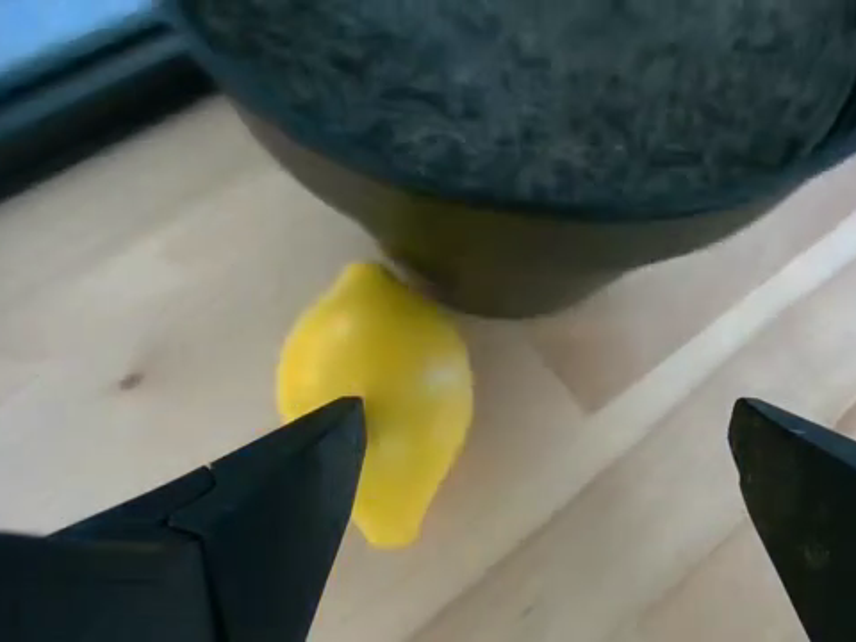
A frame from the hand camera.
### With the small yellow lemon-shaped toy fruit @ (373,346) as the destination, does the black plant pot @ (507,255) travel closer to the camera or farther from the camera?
farther

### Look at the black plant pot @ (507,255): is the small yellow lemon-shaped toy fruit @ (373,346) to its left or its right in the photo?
left

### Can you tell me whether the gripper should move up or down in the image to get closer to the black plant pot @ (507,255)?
up

